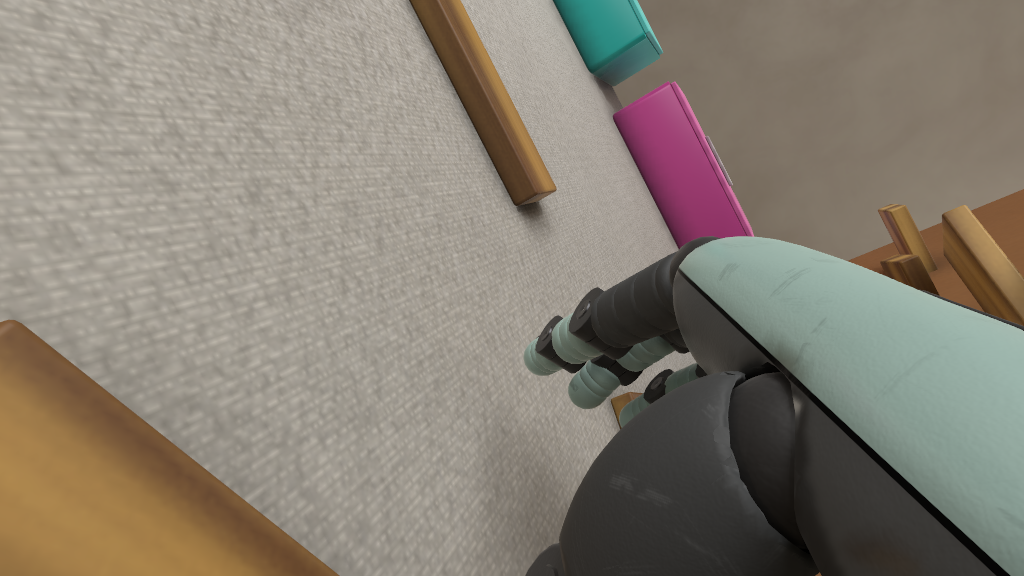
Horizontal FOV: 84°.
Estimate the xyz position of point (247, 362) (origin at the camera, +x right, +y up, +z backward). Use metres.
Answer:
(-0.068, -0.019, -0.146)

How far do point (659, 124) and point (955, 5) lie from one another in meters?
2.143

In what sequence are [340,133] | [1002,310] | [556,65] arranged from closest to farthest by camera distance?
[340,133]
[1002,310]
[556,65]

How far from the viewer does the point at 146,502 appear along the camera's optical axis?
0.317 feet

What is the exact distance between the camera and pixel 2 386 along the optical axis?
87mm

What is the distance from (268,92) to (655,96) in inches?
29.53

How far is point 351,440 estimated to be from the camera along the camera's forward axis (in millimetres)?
165

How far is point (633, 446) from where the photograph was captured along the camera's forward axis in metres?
0.080

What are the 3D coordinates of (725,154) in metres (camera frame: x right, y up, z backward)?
(0.957, 0.599, -2.567)

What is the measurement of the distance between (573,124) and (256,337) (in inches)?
20.48

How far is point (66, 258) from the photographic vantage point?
4.72 inches

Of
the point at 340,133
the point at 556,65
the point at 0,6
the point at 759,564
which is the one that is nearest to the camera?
the point at 759,564

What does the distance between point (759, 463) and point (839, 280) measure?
2.9 cm

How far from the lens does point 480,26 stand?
0.469m

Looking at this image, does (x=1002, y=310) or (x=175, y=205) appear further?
(x=1002, y=310)

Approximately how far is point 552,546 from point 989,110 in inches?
113.91

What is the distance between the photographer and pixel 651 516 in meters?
0.074

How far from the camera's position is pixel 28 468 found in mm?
85

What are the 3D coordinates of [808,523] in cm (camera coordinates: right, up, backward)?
(3.2, -2.5, -6.1)

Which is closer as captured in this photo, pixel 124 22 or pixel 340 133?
pixel 124 22

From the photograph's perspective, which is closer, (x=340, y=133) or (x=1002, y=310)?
(x=340, y=133)

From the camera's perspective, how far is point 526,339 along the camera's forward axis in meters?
0.292

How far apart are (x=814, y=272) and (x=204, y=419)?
128mm
